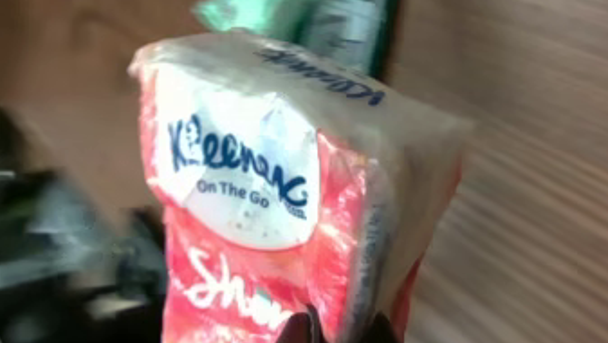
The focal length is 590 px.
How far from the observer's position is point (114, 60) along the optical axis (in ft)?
2.013

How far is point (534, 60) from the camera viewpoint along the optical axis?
0.279 metres

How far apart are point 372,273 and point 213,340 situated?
0.155 ft

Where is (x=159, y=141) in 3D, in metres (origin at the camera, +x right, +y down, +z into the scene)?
(-0.026, -0.006, 0.110)

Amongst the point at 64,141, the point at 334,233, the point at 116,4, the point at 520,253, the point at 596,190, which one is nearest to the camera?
the point at 334,233

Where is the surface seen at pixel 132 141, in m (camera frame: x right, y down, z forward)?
(-0.170, -0.031, 0.595)

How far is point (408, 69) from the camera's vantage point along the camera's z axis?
336 mm

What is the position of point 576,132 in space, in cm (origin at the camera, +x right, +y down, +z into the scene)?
(12.9, -1.8, 26.8)

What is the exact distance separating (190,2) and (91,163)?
0.854 ft

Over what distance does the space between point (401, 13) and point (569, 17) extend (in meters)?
0.101

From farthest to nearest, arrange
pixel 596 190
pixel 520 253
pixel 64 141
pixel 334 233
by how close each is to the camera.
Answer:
pixel 64 141 > pixel 520 253 > pixel 596 190 > pixel 334 233

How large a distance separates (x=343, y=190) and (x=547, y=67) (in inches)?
8.94

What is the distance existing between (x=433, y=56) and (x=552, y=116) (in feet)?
0.252

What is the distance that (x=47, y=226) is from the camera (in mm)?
2310

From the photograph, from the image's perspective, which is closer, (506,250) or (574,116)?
(574,116)

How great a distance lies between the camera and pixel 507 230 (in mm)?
299

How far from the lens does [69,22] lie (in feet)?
2.277

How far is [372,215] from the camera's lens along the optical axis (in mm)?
83

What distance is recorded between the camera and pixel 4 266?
7.350 ft

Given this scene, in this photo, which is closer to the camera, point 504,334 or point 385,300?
point 385,300

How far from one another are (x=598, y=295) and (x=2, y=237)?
95.62 inches

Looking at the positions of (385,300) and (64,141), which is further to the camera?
(64,141)

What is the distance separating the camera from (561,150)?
10.76 inches
